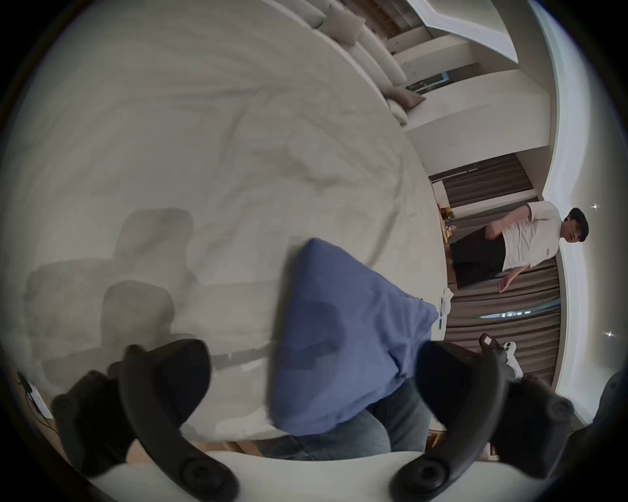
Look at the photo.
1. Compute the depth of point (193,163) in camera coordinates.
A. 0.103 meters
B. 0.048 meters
A
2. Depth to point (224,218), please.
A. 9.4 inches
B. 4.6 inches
B
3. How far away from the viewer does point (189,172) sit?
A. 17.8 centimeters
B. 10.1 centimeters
B
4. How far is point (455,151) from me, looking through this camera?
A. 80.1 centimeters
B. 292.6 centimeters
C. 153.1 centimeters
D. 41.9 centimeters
C
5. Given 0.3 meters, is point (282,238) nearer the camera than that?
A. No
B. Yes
B
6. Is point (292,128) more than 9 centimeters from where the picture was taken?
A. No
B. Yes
B
